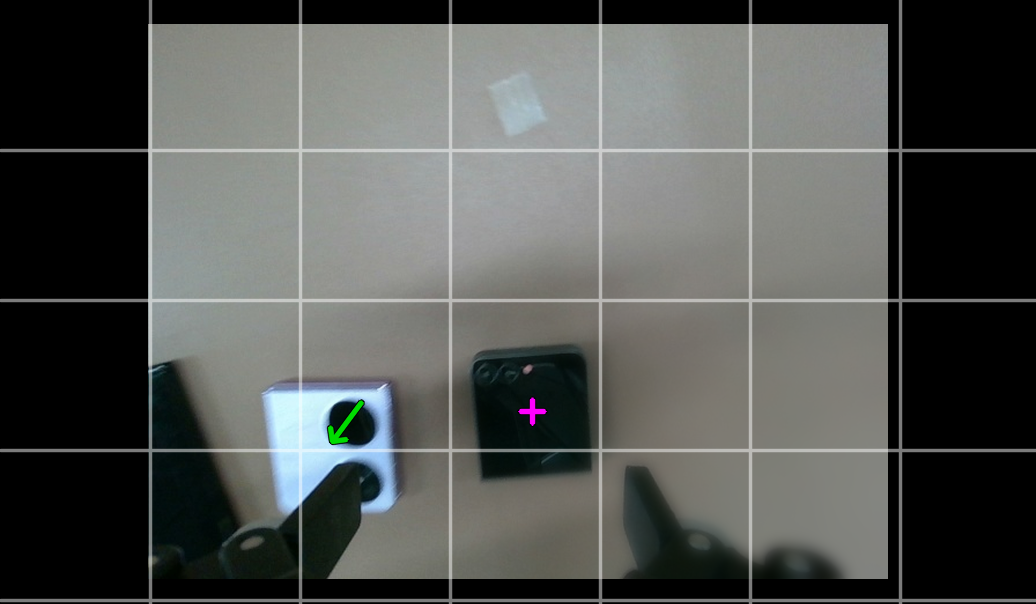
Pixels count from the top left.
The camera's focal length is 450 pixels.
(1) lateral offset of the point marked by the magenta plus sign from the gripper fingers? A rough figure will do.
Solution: 17 mm to the right
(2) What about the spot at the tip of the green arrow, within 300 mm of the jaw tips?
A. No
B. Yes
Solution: B
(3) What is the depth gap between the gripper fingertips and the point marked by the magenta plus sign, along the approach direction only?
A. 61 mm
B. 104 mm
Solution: B
